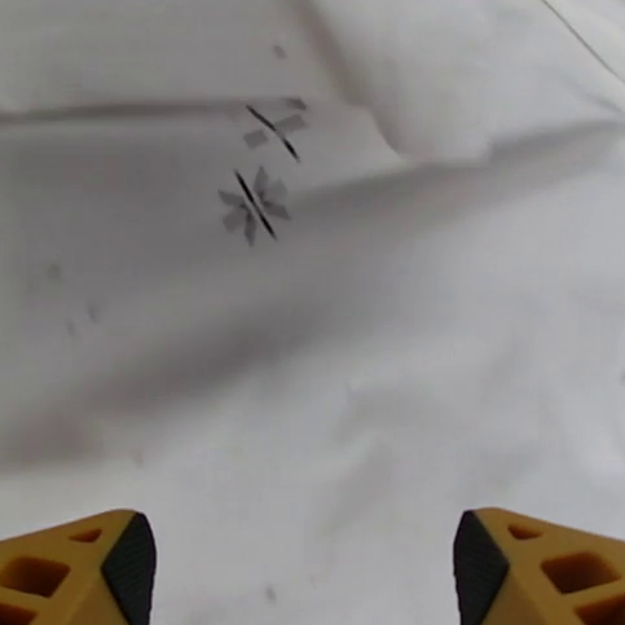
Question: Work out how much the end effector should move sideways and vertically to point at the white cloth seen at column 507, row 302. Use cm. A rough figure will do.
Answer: 7 cm to the right / 0 cm up

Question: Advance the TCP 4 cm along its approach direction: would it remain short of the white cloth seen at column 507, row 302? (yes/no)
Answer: yes

